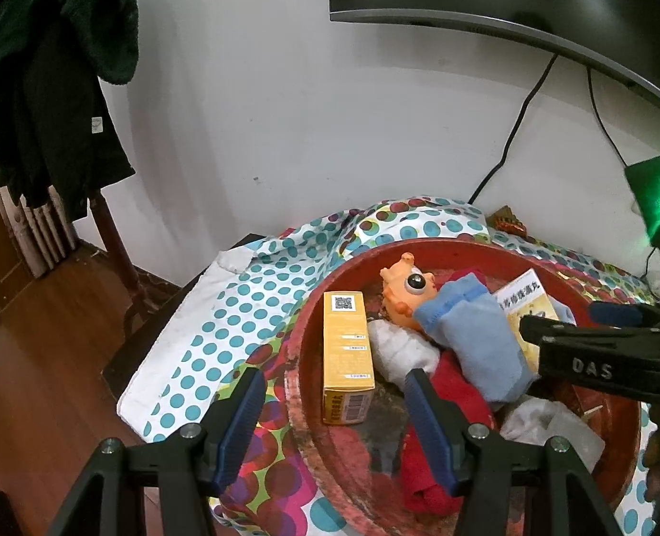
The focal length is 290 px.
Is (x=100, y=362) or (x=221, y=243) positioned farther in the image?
(x=100, y=362)

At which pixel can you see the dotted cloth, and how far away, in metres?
(242,293), 0.534 metres

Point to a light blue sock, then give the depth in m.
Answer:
(476, 341), 0.169 m

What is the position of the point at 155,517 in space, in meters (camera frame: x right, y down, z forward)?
(-0.499, 0.680, 0.481)

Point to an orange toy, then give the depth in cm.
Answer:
(408, 298), 21.7 cm

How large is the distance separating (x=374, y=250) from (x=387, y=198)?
9.86 inches

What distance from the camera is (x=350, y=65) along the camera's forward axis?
40.5cm

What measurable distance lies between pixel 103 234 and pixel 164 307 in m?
0.44

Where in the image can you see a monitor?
(505, 2)

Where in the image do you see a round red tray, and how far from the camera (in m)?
[304, 337], 0.210 m

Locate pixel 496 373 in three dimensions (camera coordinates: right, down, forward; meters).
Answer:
(0.107, 0.065, 0.156)

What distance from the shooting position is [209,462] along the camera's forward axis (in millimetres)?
61

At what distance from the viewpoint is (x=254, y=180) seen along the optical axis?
0.63 meters

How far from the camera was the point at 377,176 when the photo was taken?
0.50m

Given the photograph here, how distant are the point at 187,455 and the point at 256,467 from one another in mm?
134

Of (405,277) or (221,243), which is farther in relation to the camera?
(221,243)

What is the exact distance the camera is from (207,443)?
2.61 inches

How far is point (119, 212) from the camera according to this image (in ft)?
3.45

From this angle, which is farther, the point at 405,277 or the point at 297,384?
the point at 405,277

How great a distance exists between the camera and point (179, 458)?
0.06 metres

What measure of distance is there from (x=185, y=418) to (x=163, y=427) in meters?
0.04

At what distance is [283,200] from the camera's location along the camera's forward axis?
0.63 metres

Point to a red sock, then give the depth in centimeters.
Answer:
[416,471], 12.3 centimeters
